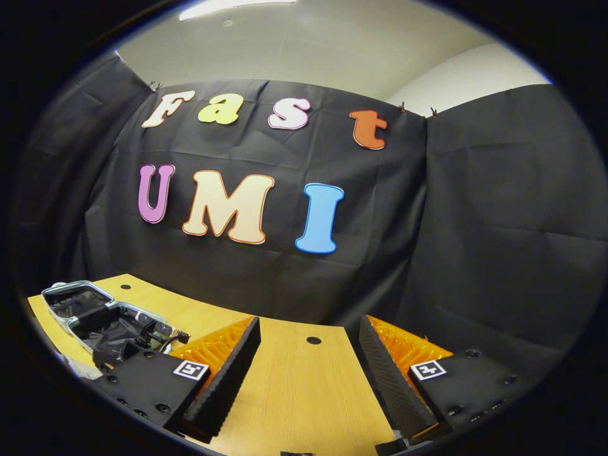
Query: Farther one, point (415, 330) or point (422, 249)?
Result: point (422, 249)
Query: From the camera's point of view, is point (316, 300) more than 190 cm away? Yes or no?
Result: no
Query: Estimate the camera's range to point (280, 138).
Result: around 80.3 cm
Query: Does the gap between the lens and point (263, 233) exceed 140 cm? Yes or no?
Result: no
Query: Any idea how far point (197, 271) is from point (263, 233)?
Result: around 35.5 cm
Query: How distant is point (316, 300) from point (178, 184)?
Result: around 83.1 cm
